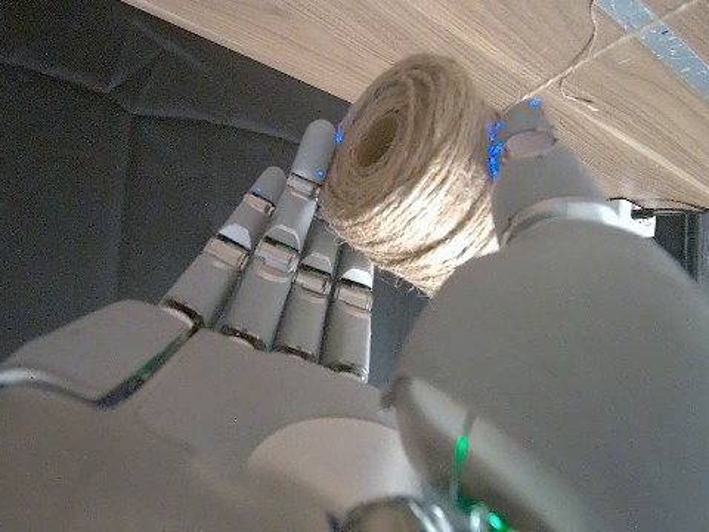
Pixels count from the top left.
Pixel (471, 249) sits 0.112 meters from the camera.
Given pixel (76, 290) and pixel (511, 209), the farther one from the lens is pixel (76, 290).
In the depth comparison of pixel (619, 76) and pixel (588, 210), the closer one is pixel (588, 210).
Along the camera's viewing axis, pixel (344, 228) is 0.116 meters out.
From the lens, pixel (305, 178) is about 0.128 meters away.
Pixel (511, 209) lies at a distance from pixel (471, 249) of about 0.031 meters.
